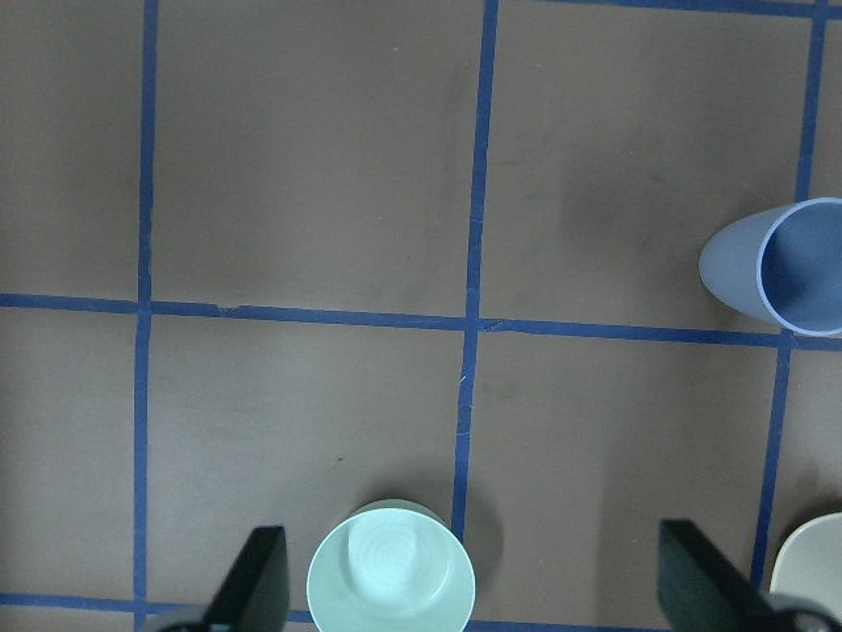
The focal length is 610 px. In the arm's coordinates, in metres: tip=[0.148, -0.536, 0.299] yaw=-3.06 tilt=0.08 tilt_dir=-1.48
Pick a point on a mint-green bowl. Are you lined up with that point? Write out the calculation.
Mint-green bowl: at (391, 573)
Where the gripper would land: (441, 378)
Gap right in the picture ≈ -0.042 m
Gap up in the picture ≈ -0.151 m
Picture right, in the arm's axes = (cos(yaw), sin(yaw)) = (cos(-3.06), sin(-3.06)) = (-0.997, -0.082)
Picture up, in the arm's axes = (-sin(yaw), cos(yaw)) = (0.082, -0.997)
Move = gap right × picture right + gap up × picture up = -0.042 × (-0.997, -0.082) + (-0.151) × (0.082, -0.997) = (0.029, 0.154) m
Target = tip + move = (0.148, -0.536) + (0.029, 0.154) = (0.177, -0.382) m
Length of the move = √(0.029² + 0.154²) = 0.157 m
Lined up (within 0.02 m)? 0.157 ≥ 0.02, so no
